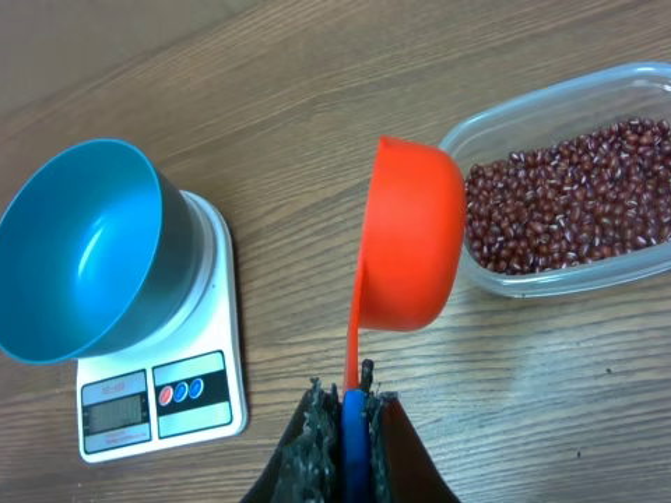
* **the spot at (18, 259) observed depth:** 378 millimeters
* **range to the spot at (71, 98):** 575 millimeters
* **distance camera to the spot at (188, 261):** 340 millimeters
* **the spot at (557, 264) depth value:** 250 millimeters
